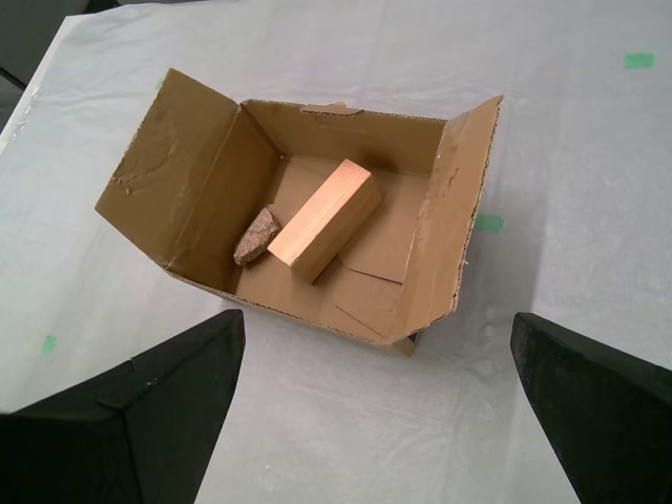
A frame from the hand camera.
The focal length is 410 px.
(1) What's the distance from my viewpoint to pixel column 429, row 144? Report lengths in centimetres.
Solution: 38.7cm
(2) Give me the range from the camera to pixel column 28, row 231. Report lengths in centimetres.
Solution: 59.3cm
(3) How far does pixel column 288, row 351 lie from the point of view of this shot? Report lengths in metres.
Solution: 0.423m
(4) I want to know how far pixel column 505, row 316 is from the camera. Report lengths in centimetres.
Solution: 37.8cm
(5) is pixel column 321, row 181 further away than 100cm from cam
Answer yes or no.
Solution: no
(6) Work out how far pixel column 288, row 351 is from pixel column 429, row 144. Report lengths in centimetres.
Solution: 24.7cm
